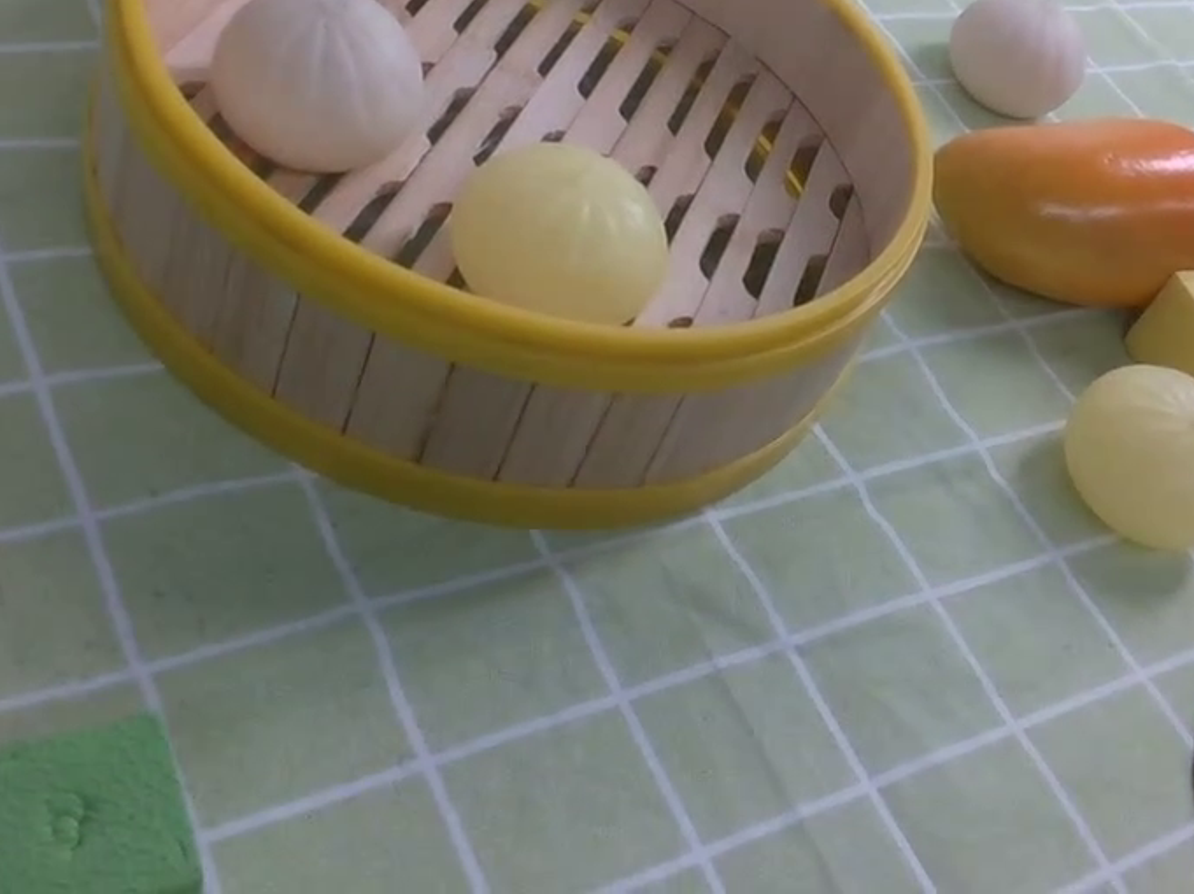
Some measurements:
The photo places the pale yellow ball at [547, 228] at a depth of 37.6 centimetres.
